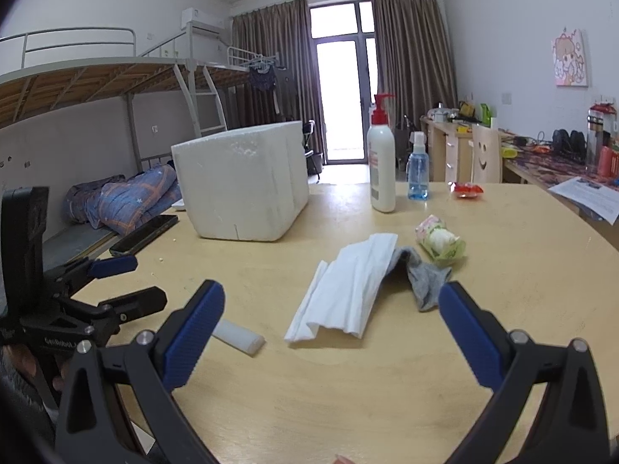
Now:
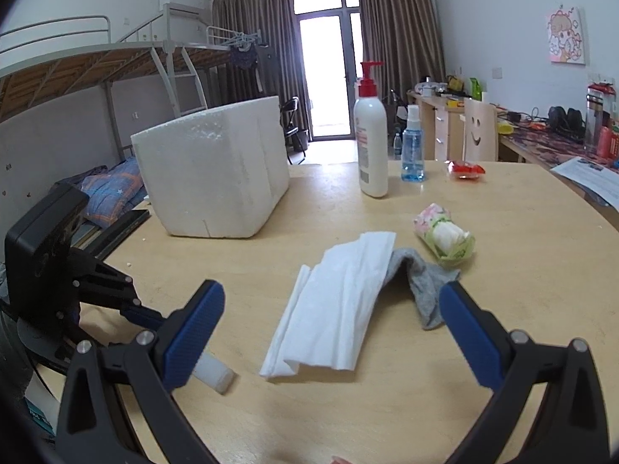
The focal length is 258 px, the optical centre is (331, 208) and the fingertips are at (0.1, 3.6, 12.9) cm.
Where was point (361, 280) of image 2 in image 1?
[369, 267]
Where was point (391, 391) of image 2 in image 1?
[392, 356]
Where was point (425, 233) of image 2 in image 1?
[423, 239]
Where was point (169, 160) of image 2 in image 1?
[207, 170]
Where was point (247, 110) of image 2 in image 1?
[279, 132]
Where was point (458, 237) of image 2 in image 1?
[449, 239]
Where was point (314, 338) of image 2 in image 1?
[330, 308]
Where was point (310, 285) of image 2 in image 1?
[328, 274]
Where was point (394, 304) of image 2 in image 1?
[395, 292]
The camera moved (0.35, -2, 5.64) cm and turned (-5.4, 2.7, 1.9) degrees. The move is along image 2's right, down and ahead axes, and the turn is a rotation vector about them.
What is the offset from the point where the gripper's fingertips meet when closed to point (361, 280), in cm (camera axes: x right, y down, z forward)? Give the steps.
Match in image 1: (369, 267)
Lens distortion: small
Corrected for the turn = (369, 267) rotated by (5.4, -2.7, -1.9) degrees = (358, 241)
Disparity in y = 241 - 280 = -39 px
Pixels from centre = 241 - 208 = 33 px
Depth = (focal length × move down - pixels from centre × move ahead) / disparity = (258 × (-2) - 33 × 5.64) / (-39) = (-516 - 186.12) / (-39) = -702.12 / (-39) = 18.0 cm
Right of the camera = (x - centre x) × depth / focal length = (361 - 331) × 18.0 / 258 = 2.1 cm
Down from the camera = (y - centre y) × depth / focal length = (280 - 208) × 18.0 / 258 = 5.0 cm
Offset = (right, down, depth) - fingertips = (2.1, 5.0, 18.0) - (0.1, 3.6, 12.9) = (2.0, 1.4, 5.1) cm
Is that point where the fingertips would close? no
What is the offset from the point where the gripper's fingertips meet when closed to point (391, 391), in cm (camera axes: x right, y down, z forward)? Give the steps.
Match in image 1: (392, 356)
Lens distortion: too large to triangulate
Estimated depth ≈ 13.5 cm
Right of the camera ≈ 4.0 cm
Down from the camera ≈ 12.0 cm
Offset = (right, down, depth) - fingertips = (4.0, 12.0, 13.5) - (0.1, 3.6, 12.9) = (3.9, 8.4, 0.6) cm
Is that point where the fingertips would close? no
